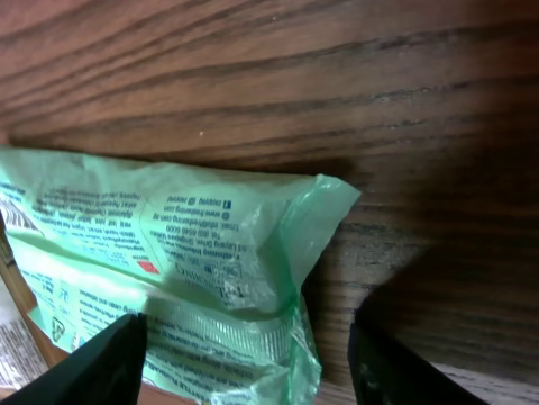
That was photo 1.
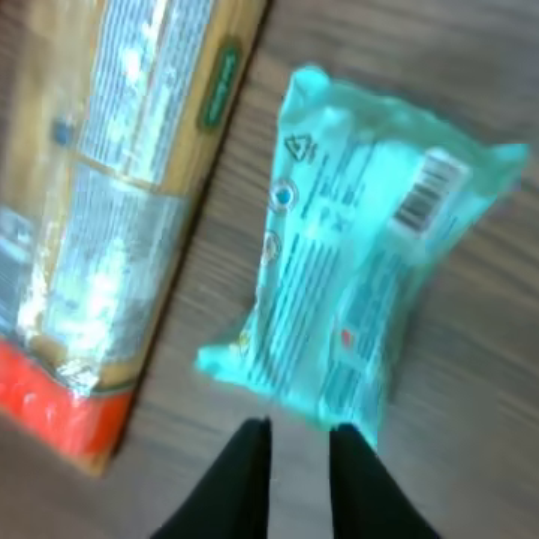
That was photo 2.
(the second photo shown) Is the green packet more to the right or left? right
